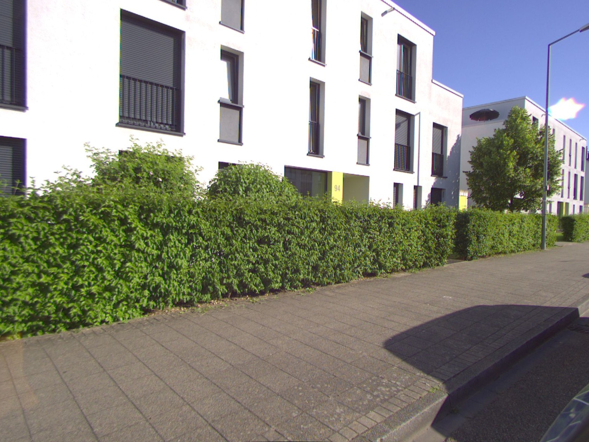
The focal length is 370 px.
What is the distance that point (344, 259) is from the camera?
6.98 metres

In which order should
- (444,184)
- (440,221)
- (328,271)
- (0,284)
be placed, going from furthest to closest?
1. (444,184)
2. (440,221)
3. (328,271)
4. (0,284)

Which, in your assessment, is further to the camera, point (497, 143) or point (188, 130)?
point (497, 143)

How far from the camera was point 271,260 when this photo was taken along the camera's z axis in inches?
231

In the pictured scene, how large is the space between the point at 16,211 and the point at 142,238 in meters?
1.32

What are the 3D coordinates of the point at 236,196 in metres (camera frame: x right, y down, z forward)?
(-0.87, -0.35, 5.44)

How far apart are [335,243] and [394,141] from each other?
8825mm

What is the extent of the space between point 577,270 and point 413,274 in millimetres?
5055

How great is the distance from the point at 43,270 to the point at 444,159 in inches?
671

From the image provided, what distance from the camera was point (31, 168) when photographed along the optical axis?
6658 mm

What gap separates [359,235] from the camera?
7.35m

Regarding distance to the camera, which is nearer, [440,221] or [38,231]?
[38,231]

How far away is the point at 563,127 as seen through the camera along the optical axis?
30454 mm

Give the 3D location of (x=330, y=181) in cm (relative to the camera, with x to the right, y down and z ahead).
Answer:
(120, -125, 1213)

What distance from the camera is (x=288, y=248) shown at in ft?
20.1

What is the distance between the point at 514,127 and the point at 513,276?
12032 mm

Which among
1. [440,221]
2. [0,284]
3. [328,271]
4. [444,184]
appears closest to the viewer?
[0,284]

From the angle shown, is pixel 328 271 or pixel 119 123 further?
pixel 119 123

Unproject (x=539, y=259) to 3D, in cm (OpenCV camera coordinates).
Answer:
(746, 113, 1121)

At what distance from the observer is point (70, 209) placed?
12.8ft

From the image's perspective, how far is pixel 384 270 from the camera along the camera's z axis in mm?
8101

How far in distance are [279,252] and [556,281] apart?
6114 mm

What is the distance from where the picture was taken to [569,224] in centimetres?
2025
